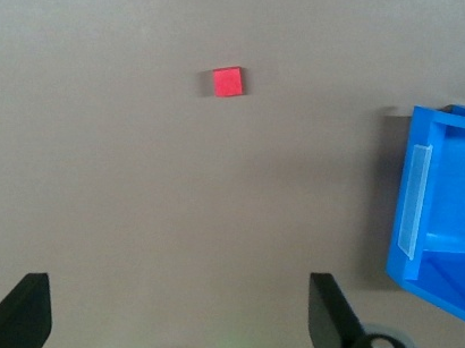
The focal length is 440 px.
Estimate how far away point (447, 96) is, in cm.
59.7
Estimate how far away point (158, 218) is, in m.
0.65
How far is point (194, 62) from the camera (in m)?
0.60
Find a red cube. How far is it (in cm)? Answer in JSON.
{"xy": [229, 77], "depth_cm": 58.4}
